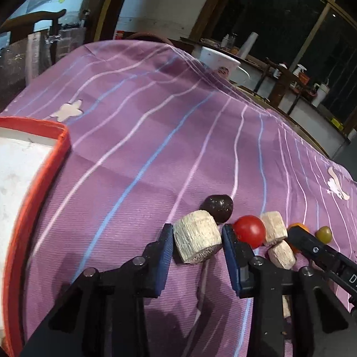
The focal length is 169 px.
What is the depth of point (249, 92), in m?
0.71
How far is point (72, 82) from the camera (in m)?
0.18
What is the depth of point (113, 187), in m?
0.13
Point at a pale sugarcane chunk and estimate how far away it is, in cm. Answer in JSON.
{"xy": [198, 236], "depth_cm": 10.4}
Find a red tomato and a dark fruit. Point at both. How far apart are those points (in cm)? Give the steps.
Red tomato: at (249, 231), depth ≈ 12.7 cm
Dark fruit: at (217, 207), depth ≈ 13.9 cm
Offset across the image ≈ 3.0 cm
Depth offset = 13.9 − 12.7 = 1.2 cm
Straight-line distance = √(offset across the image² + depth offset²) = √(3.0² + 1.2²) = 3.2 cm
